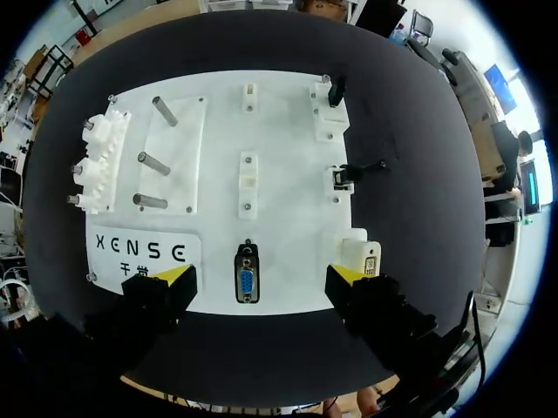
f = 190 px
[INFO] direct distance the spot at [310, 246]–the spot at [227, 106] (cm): 15.5
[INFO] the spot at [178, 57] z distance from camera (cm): 17.4
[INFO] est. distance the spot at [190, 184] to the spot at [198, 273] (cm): 7.8
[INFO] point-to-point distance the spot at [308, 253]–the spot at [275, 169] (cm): 8.0
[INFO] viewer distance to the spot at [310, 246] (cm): 15.6
